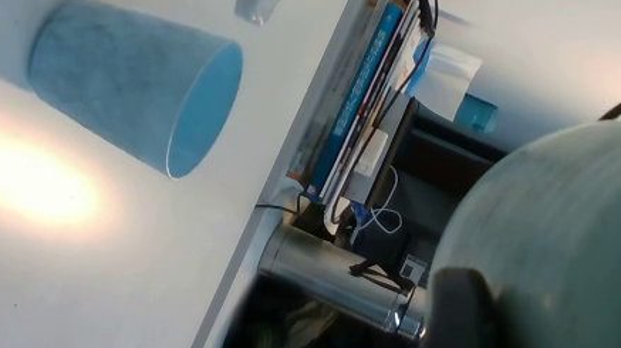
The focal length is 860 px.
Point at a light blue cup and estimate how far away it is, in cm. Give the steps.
Pixel: (145, 81)
Opposite edges: (41, 29), (224, 120)
Size in the image = √((224 − 41)² + (120 − 29)²) = 204 px
Actual size ≈ 7.4 cm
Depth = focal length × actual size ÷ size in the image = 860 × 7.4 ÷ 204 = 31.2 cm
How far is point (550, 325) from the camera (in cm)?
8.8
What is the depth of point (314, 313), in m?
0.688
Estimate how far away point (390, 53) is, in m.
0.622
